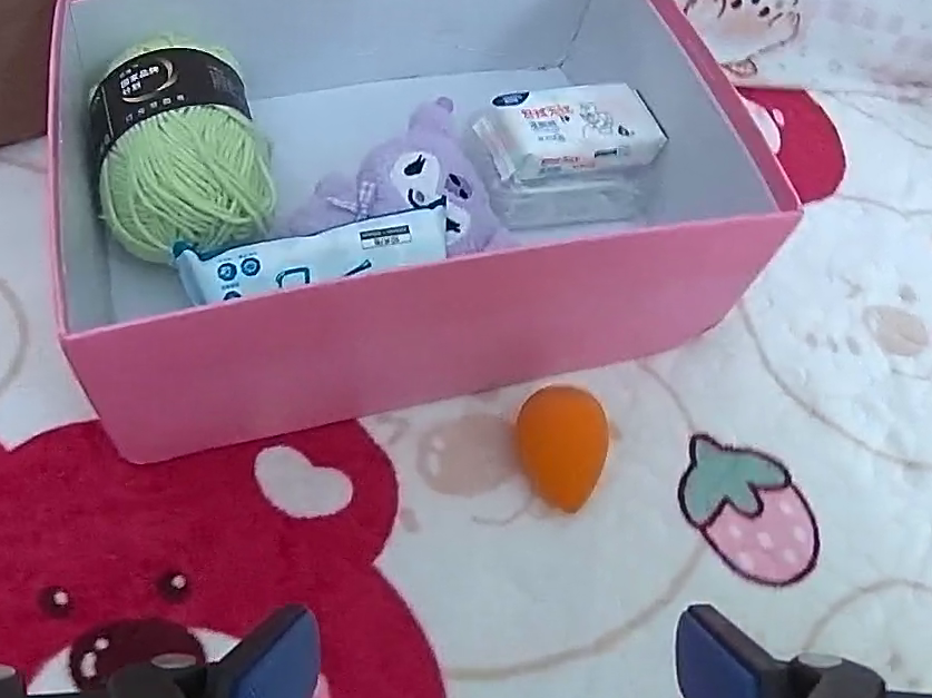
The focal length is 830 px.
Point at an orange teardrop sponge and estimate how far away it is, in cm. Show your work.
Position in the image: (560, 450)
Endpoints: (563, 384), (563, 513)
Apparent size = 513 − 384 = 129 px
Actual size ≈ 5.4 cm
Distance from the camera = focal length × actual size ÷ apparent size = 830 × 5.4 ÷ 129 = 34.7 cm
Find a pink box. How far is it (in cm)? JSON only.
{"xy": [438, 364], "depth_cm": 33.6}
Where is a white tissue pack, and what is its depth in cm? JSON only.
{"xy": [571, 130], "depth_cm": 38.0}
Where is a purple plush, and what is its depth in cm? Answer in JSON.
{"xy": [421, 175], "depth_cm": 37.0}
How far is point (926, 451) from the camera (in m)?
0.405
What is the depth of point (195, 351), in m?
0.264
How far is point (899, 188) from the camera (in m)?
0.495
